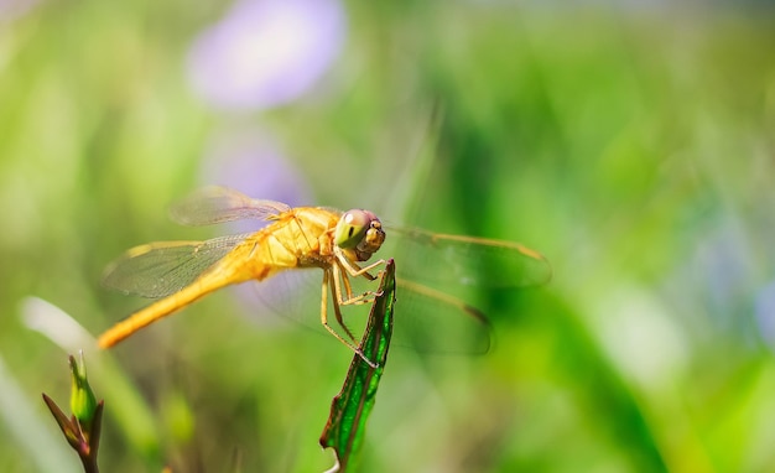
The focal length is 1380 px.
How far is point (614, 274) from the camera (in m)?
0.202
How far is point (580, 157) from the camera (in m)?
0.252
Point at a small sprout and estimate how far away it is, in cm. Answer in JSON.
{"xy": [81, 393], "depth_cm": 13.2}
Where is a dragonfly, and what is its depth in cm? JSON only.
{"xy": [321, 253], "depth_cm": 17.6}
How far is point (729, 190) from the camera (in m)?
0.217
